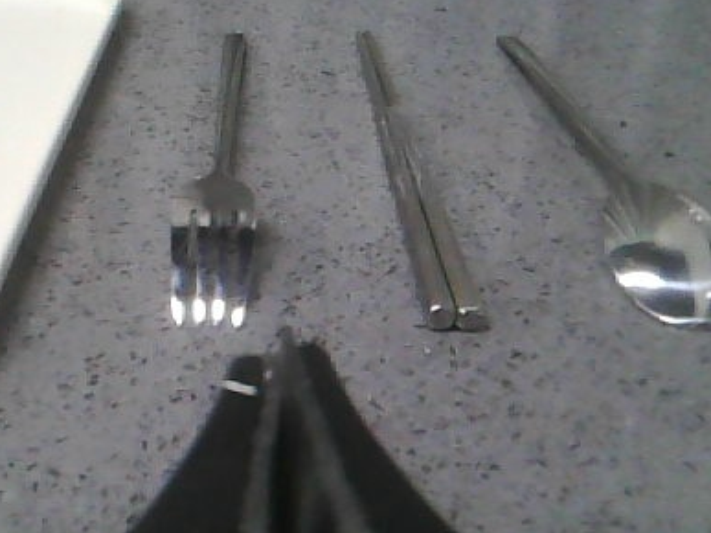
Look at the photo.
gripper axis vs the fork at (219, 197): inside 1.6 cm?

no

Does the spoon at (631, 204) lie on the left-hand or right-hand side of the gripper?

Should be right.

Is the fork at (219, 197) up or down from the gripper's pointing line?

To aim directly at the fork at (219, 197), the end effector must shift, in its own frame, down.

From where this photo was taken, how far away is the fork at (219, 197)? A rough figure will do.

26 cm or so.

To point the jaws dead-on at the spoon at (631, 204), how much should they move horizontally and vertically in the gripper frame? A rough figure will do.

It's 11 cm right and 4 cm down in the gripper's frame.

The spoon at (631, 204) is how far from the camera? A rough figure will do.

About 28 cm from the camera.

